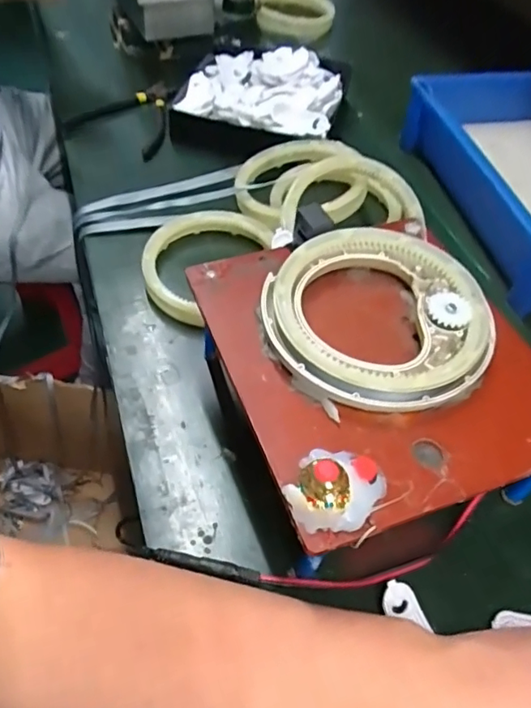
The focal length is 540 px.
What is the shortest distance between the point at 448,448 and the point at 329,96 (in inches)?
17.76

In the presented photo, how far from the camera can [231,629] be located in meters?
0.250

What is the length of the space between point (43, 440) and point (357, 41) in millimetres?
905

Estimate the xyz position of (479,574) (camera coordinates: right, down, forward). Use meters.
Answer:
(0.134, 0.139, 0.341)

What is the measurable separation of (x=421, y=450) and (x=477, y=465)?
1.12 inches

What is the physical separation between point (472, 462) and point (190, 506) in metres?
0.174

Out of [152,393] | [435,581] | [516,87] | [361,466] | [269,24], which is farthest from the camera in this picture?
[269,24]

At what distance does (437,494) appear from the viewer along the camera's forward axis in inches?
10.68

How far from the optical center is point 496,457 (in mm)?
285

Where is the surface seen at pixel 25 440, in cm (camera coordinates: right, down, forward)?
(-48.0, 17.3, 105.0)

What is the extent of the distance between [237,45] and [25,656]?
0.728m

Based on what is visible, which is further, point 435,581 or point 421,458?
point 435,581

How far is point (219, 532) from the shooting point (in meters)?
0.339

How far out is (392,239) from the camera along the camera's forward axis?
1.157 feet

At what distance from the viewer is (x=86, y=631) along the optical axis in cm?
24.4

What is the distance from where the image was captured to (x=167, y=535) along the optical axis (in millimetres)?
334

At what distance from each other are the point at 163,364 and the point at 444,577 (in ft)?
0.798

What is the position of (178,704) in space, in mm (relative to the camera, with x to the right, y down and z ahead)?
(-39, 156, 233)

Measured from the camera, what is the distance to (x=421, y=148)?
581 mm

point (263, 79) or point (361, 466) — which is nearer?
point (361, 466)

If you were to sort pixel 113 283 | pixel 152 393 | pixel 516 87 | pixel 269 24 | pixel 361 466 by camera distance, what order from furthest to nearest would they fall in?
pixel 269 24
pixel 516 87
pixel 113 283
pixel 152 393
pixel 361 466

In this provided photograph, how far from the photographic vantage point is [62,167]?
3.266 feet
